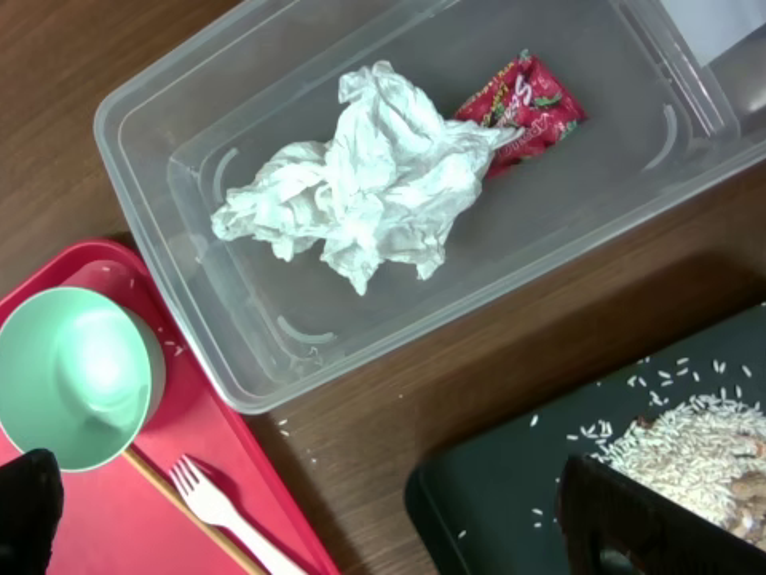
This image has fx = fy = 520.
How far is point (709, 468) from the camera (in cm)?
29.8
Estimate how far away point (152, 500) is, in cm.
36.9
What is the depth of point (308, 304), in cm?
34.8
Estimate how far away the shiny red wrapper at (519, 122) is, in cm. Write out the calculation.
Actual span ≈ 5.3 cm
Edges: (487, 84), (543, 151)
Apparent span = √((543 - 487)² + (151 - 84)²) = 87 px
Depth = focal length · actual span / apparent span = 520 · 5.3 / 87 = 31.7 cm
